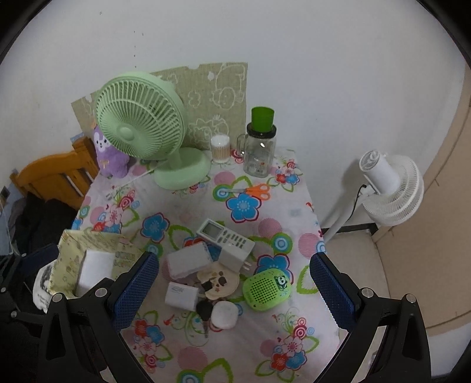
Question: The white plug adapter and the green lid: which one is nearer to the camera?
Answer: the white plug adapter

Question: Which one is less deep in the scene, the white charger or the cotton swab jar?
Answer: the white charger

Question: Out of the purple plush and the white earbud case, which one is the farther away?
Answer: the purple plush

Question: To pick up the cotton swab jar, how wide is it across? Measure in m.
Answer: ~0.056 m

Question: Would you say the white floor fan at pixel <389, 186> or the green round speaker is farther from the camera?
Answer: the white floor fan

